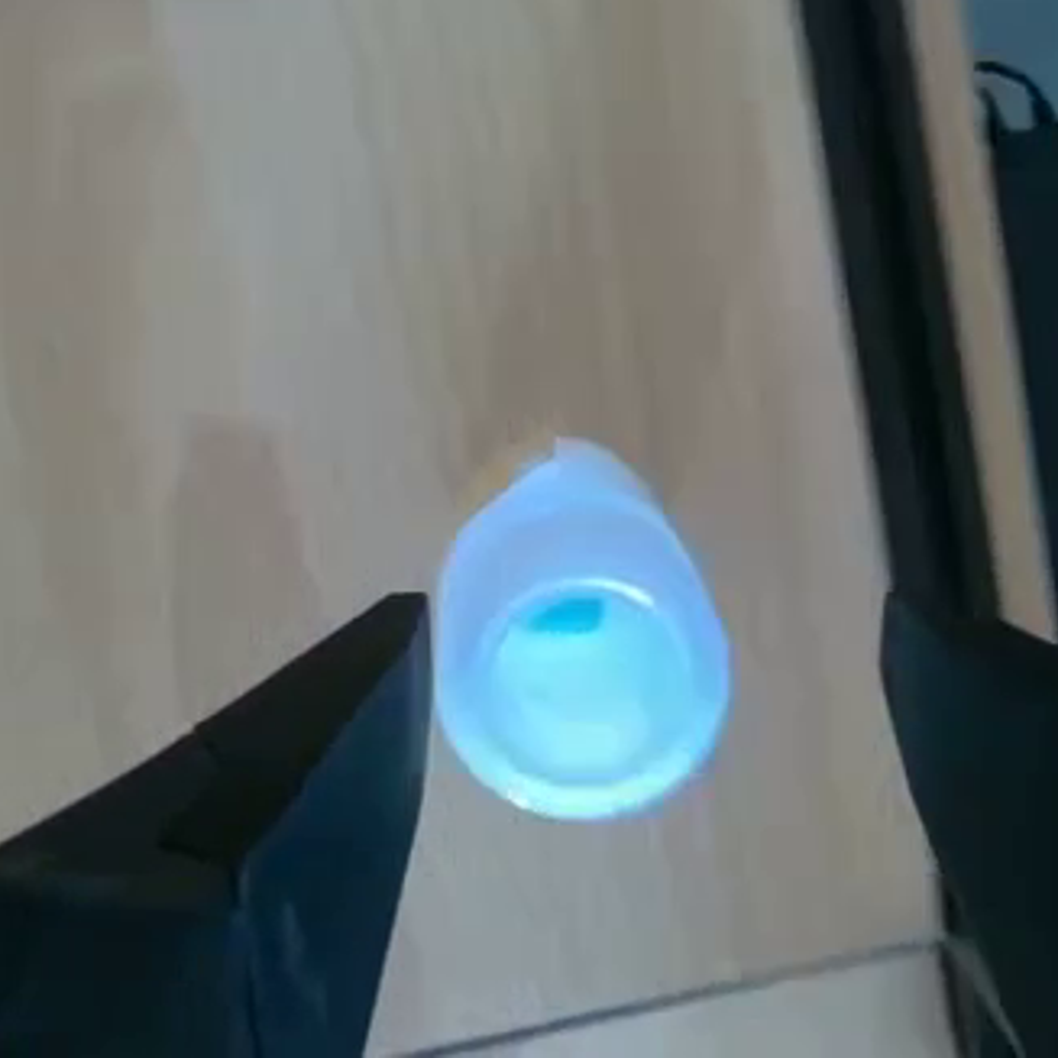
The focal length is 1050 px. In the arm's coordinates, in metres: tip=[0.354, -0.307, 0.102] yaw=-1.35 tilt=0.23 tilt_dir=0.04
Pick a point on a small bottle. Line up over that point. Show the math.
Small bottle: pixel (577, 632)
Where the gripper would land: (656, 636)
Offset right in the image ≈ -0.008 m
Offset up in the image ≈ -0.001 m
Image right, in the arm's axes = (cos(yaw), sin(yaw)) = (cos(-1.35), sin(-1.35)) = (0.219, -0.976)
Image up, in the arm's axes = (-sin(yaw), cos(yaw)) = (0.976, 0.219)
Move = offset right · image right + offset up · image up = -0.008 · (0.219, -0.976) + (-0.001) · (0.976, 0.219) = (-0.003, 0.008) m
Goal = tip + move = (0.354, -0.307) + (-0.003, 0.008) = (0.351, -0.299) m
Length of the move = √((-0.003)² + 0.008²) = 0.009 m
Already lined up (within 0.02 m)? 0.009 < 0.02, so yes
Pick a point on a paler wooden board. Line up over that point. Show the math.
Paler wooden board: pixel (101, 221)
Where the gripper would land: (656, 636)
Offset right in the image ≈ -0.077 m
Offset up in the image ≈ 0.048 m
Image right, in the arm's axes = (cos(yaw), sin(yaw)) = (cos(-1.35), sin(-1.35)) = (0.219, -0.976)
Image up, in the arm's axes = (-sin(yaw), cos(yaw)) = (0.976, 0.219)
Move = offset right · image right + offset up · image up = -0.077 · (0.219, -0.976) + 0.048 · (0.976, 0.219) = (0.030, 0.086) m
Goal = tip + move = (0.354, -0.307) + (0.030, 0.086) = (0.384, -0.221) m
Length of the move = √(0.030² + 0.086²) = 0.091 m
Already lined up (within 0.02 m)? 0.091 ≥ 0.02, so no
